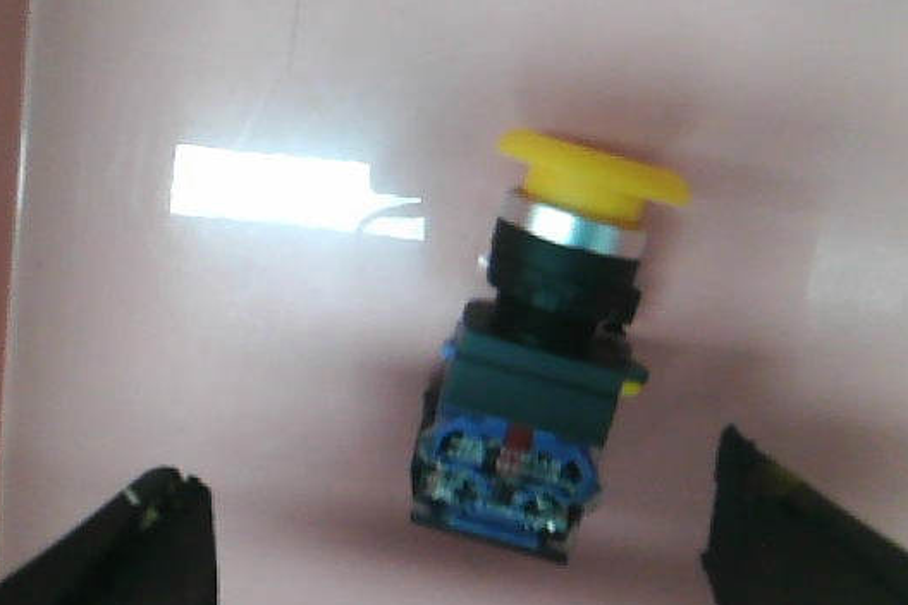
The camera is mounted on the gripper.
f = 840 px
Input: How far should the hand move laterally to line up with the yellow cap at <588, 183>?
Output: Right: 2.4cm
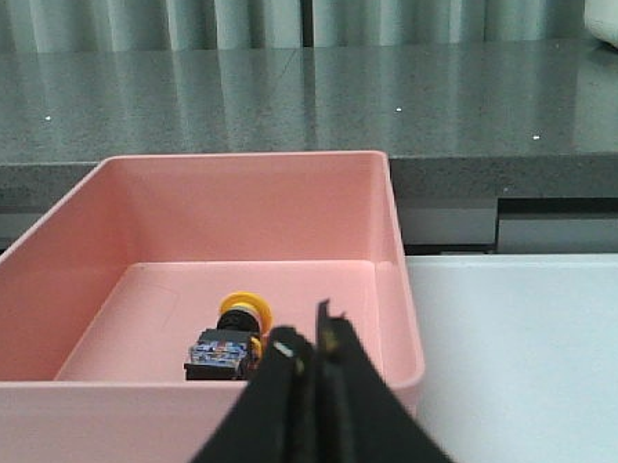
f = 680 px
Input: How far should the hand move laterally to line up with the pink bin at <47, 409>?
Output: Left: 11.1cm
